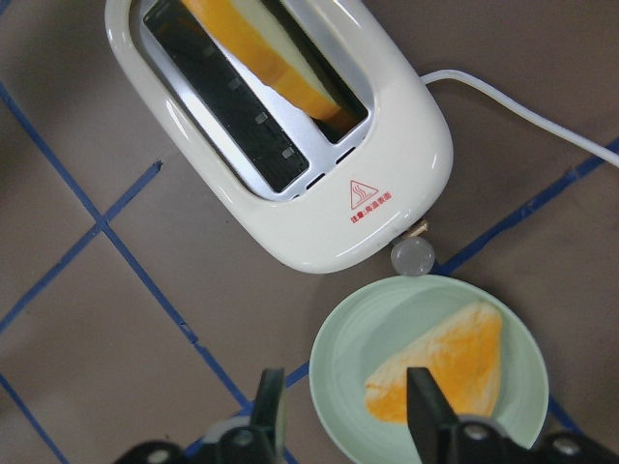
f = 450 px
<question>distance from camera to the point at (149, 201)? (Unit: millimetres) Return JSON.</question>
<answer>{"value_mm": 449}</answer>
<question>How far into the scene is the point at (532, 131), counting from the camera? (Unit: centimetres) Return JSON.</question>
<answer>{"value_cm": 35.6}</answer>
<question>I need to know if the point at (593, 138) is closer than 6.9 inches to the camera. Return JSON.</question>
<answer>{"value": false}</answer>
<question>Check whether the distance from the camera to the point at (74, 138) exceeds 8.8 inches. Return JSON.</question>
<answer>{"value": true}</answer>
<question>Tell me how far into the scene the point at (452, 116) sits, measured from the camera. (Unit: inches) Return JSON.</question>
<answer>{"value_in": 14.5}</answer>
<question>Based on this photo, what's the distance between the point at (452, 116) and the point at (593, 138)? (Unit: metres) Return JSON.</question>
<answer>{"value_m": 0.108}</answer>
